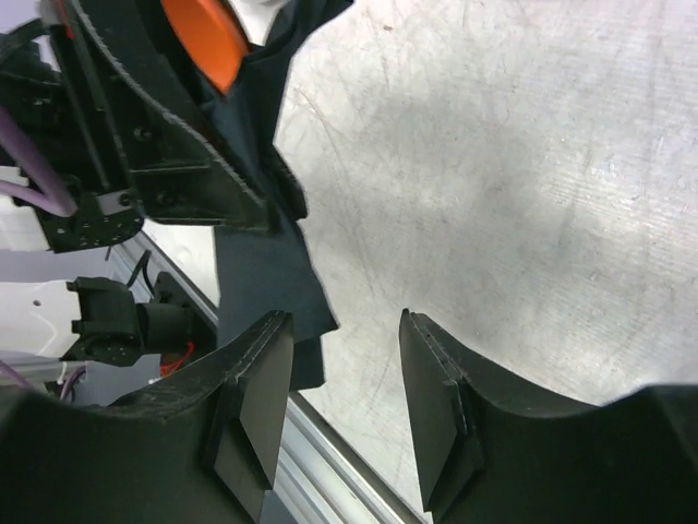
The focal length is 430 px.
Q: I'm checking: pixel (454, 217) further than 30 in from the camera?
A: no
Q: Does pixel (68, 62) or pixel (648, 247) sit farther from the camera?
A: pixel (648, 247)
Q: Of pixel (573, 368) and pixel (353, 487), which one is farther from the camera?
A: pixel (353, 487)
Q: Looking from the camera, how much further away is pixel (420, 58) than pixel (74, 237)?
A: about 2.6 in
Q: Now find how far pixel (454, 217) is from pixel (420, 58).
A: about 5.7 in
